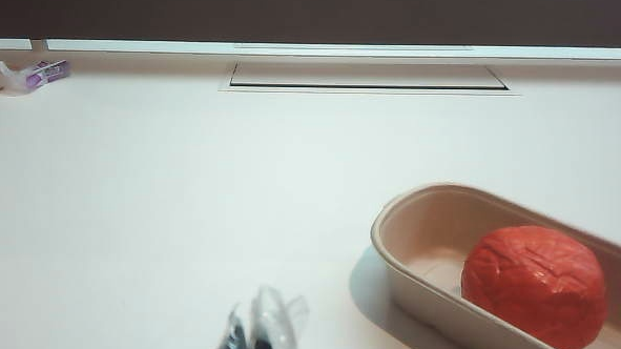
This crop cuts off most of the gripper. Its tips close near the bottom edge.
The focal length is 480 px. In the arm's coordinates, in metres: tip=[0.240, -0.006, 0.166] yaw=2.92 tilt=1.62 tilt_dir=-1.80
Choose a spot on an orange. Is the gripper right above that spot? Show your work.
Orange: pixel (532, 284)
Spot straight below the gripper: below the picture
Offset right in the picture ≈ 0.126 m
Offset up in the picture ≈ 0.118 m
Picture right, in the arm's axes = (cos(yaw), sin(yaw)) = (cos(2.92), sin(2.92)) = (-0.976, 0.220)
Picture up, in the arm's axes = (-sin(yaw), cos(yaw)) = (-0.220, -0.976)
Move = offset right × picture right + offset up × picture up = 0.126 × (-0.976, 0.220) + 0.118 × (-0.220, -0.976) = (-0.149, -0.087) m
Target = tip + move = (0.240, -0.006) + (-0.149, -0.087) = (0.091, -0.093) m
Distance to move = √((-0.149)² + (-0.087)²) = 0.173 m
Lined up (within 0.02 m)? 0.173 ≥ 0.02, so no
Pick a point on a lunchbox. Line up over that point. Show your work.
Lunchbox: pixel (425, 262)
Spot straight below the gripper: below the picture
Offset right in the picture ≈ 0.100 m
Offset up in the picture ≈ 0.205 m
Picture right, in the arm's axes = (cos(yaw), sin(yaw)) = (cos(2.92), sin(2.92)) = (-0.976, 0.220)
Picture up, in the arm's axes = (-sin(yaw), cos(yaw)) = (-0.220, -0.976)
Move = offset right × picture right + offset up × picture up = 0.100 × (-0.976, 0.220) + 0.205 × (-0.220, -0.976) = (-0.143, -0.178) m
Target = tip + move = (0.240, -0.006) + (-0.143, -0.178) = (0.097, -0.184) m
Distance to move = √((-0.143)² + (-0.178)²) = 0.228 m
Lined up already (within 0.02 m)? 0.228 ≥ 0.02, so no
